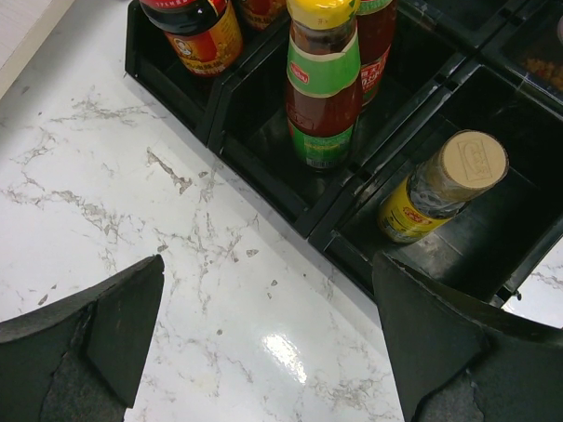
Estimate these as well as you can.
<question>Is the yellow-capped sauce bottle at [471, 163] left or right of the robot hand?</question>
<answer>Right.</answer>
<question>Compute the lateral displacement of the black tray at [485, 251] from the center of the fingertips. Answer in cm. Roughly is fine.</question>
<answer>Right 18 centimeters.</answer>
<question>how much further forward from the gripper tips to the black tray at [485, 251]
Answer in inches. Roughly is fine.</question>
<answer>3 inches.</answer>
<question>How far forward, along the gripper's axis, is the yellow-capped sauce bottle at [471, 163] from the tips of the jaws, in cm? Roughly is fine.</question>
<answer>4 centimeters.</answer>
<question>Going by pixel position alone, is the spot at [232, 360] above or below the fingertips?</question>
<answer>Below.</answer>
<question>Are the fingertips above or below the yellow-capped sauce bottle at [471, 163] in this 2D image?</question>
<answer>Below.</answer>
